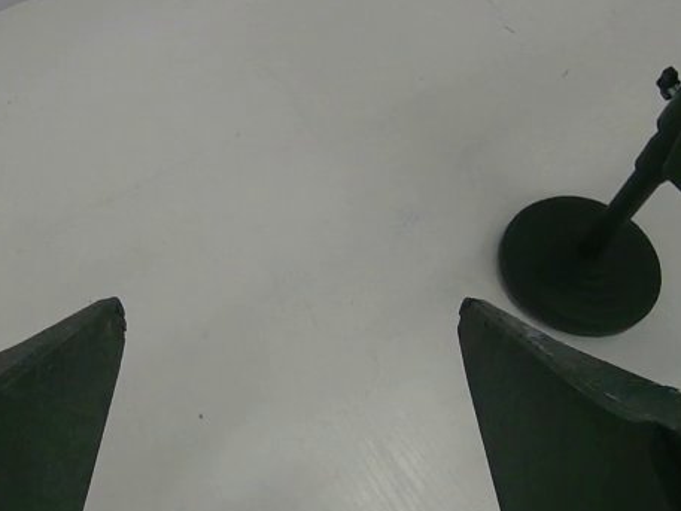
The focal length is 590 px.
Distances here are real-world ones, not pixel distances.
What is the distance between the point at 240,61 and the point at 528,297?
318mm

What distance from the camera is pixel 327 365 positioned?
0.410 metres

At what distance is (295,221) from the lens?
0.456 meters

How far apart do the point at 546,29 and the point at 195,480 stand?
0.494 m

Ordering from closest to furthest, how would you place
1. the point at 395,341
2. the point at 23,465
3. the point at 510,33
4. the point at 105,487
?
the point at 23,465
the point at 105,487
the point at 395,341
the point at 510,33

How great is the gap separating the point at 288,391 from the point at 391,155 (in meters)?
0.210

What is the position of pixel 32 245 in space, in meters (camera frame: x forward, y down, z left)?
(0.435, -0.008, 0.239)

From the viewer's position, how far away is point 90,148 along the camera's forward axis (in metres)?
0.475

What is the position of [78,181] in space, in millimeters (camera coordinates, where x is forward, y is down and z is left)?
(461, -61, 214)

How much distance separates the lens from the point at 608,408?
82 millimetres

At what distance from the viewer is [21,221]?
44.3cm

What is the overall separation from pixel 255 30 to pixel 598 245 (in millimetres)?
350

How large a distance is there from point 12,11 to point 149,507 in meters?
0.474

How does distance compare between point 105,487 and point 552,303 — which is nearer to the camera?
point 105,487

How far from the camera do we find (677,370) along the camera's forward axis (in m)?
0.424

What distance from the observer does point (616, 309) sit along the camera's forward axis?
422 millimetres

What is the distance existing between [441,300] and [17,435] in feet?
1.208

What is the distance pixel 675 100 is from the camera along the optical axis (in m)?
0.296

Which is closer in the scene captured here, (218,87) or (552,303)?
(552,303)

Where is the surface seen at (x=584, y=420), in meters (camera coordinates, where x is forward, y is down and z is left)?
(0.087, 0.024, -0.035)

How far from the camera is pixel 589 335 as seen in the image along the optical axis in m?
0.424

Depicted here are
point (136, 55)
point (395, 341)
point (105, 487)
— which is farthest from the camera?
point (136, 55)

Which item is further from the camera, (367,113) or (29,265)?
(367,113)
